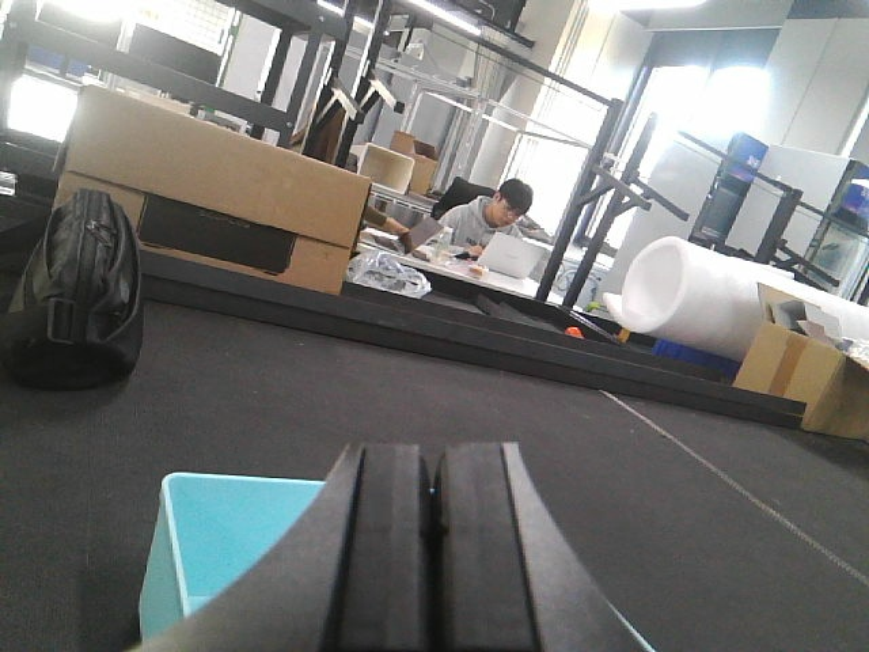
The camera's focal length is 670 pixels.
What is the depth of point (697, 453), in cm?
133.9
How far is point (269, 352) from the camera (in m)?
1.036
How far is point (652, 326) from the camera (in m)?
2.059
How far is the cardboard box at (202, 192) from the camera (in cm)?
103.8
